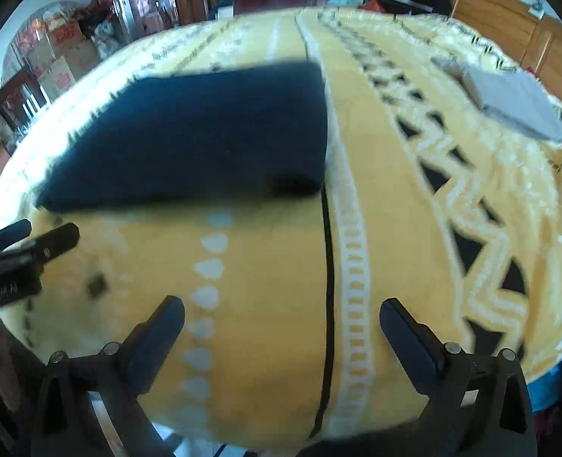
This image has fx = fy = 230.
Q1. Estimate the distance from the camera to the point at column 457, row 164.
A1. 0.185 meters

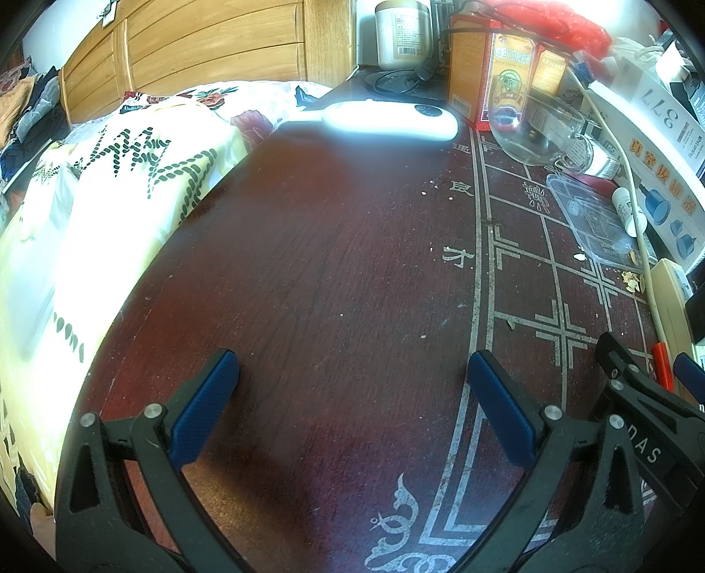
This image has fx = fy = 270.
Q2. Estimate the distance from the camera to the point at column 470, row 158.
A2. 0.278 meters

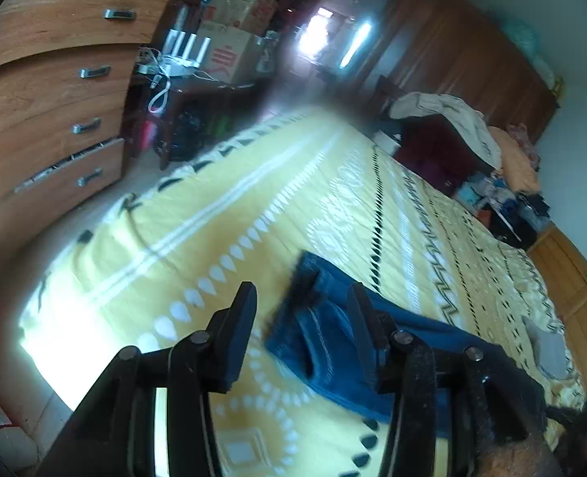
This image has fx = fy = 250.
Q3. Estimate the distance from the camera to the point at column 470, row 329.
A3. 0.367 meters

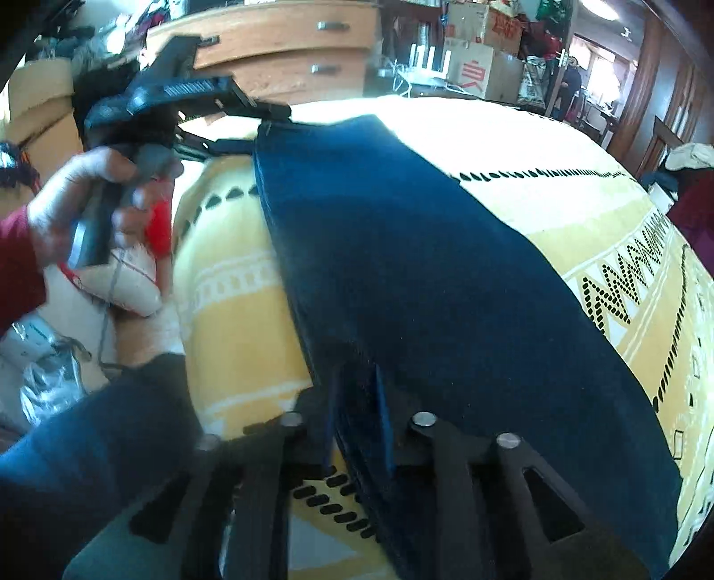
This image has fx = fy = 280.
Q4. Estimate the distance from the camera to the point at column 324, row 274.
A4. 0.158 meters

